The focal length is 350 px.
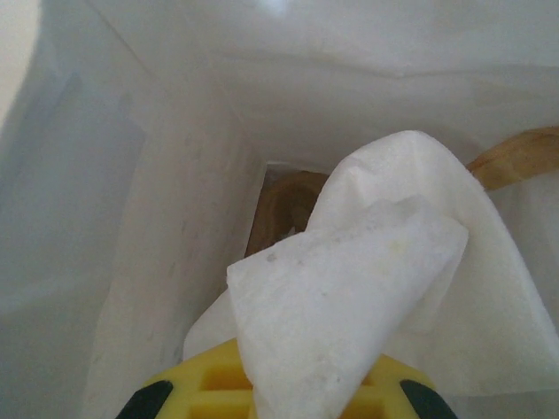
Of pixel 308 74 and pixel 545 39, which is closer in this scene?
pixel 545 39

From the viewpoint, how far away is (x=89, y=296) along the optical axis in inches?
3.00

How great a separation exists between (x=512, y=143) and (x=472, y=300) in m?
0.05

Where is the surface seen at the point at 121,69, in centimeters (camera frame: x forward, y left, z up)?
(6.5, 3.0, 2.6)

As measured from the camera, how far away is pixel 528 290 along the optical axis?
0.08 m

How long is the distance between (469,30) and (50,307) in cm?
9.4

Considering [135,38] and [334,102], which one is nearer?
[135,38]

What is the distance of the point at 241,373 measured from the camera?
0.239 feet

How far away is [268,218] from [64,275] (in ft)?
0.64

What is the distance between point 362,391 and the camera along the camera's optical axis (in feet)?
0.19

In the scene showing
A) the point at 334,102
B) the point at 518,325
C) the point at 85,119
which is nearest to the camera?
the point at 85,119

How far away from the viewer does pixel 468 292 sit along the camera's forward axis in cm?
9.1

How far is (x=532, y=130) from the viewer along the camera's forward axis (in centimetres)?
9.4

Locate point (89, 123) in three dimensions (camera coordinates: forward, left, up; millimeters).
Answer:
(60, 33, 15)

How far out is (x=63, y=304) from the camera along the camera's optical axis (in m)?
0.07

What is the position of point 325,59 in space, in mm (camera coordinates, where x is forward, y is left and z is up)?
(87, -12, 38)

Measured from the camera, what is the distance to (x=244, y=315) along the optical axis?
6.0cm

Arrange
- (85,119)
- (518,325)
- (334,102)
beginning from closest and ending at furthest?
(85,119) < (518,325) < (334,102)

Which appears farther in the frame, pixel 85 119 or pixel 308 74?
pixel 308 74

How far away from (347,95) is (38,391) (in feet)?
0.34

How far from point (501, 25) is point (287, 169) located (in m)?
0.20

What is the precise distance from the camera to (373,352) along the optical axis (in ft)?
0.18

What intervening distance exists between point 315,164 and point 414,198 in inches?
5.43
